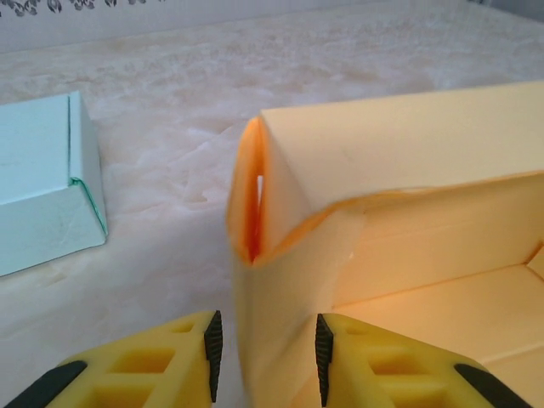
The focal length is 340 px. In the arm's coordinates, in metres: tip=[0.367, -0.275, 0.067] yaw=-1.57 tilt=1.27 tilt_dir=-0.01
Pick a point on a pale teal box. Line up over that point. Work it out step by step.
Pale teal box: at (52, 197)
Spot straight below the gripper: (264, 381)
Gap right in the picture ≈ -0.100 m
Gap up in the picture ≈ 0.070 m
Picture right, in the arm's axes = (cos(yaw), sin(yaw)) = (cos(-1.57), sin(-1.57)) = (0.001, -1.000)
Picture up, in the arm's axes = (-sin(yaw), cos(yaw)) = (1.000, 0.001)
Move = gap right × picture right + gap up × picture up = -0.100 × (0.001, -1.000) + 0.070 × (1.000, 0.001) = (0.070, 0.100) m
New position = tip + move = (0.367, -0.275) + (0.070, 0.100) = (0.437, -0.175) m
Length of the move = √(0.070² + 0.100²) = 0.122 m
Lined up already (within 0.02 m)? 0.122 ≥ 0.02, so no
